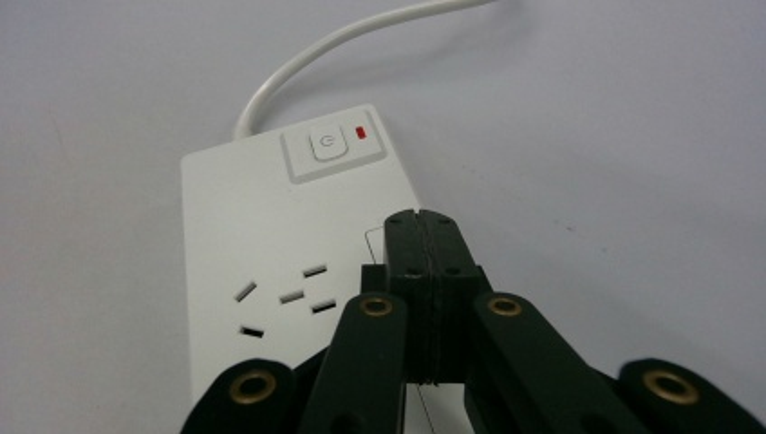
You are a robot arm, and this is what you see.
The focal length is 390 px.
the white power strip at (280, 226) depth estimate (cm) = 13.9
